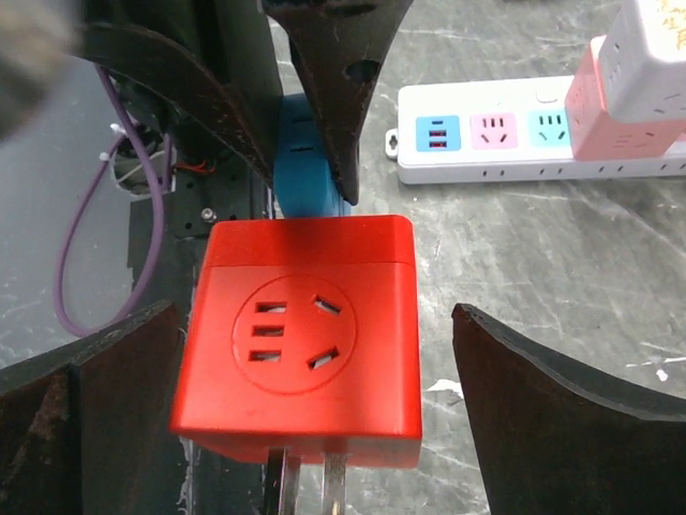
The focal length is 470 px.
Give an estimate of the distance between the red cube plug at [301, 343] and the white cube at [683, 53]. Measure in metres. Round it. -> 0.24 metres
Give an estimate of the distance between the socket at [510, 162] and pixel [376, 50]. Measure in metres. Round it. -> 0.29 metres
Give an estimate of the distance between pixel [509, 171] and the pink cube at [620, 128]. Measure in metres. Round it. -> 0.08 metres
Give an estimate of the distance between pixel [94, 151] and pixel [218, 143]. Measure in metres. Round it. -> 0.15 metres
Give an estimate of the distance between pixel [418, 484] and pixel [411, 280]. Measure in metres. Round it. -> 0.24 metres
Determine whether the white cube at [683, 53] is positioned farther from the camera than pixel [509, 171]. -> no
